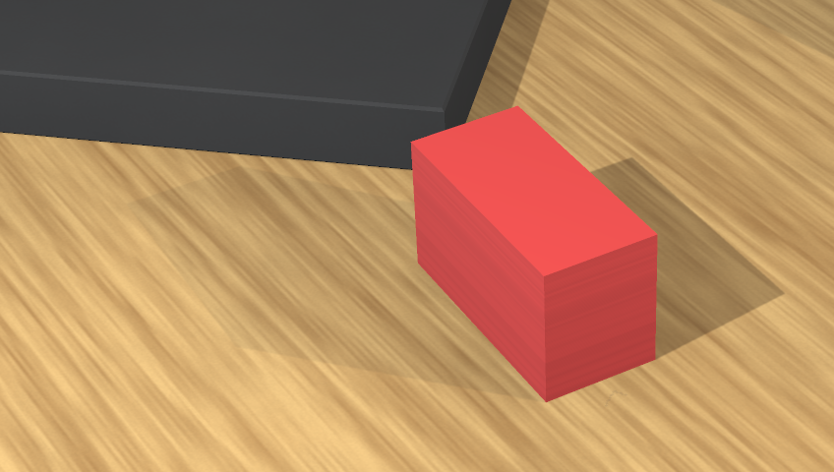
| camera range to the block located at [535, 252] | 52.5 centimeters |
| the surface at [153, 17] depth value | 64.8 centimeters |
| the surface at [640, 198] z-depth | 60.3 centimeters |
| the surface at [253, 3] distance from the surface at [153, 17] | 2.8 centimeters |
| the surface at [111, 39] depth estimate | 64.0 centimeters |
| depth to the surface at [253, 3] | 65.2 centimeters |
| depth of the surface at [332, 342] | 56.1 centimeters |
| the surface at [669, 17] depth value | 67.5 centimeters |
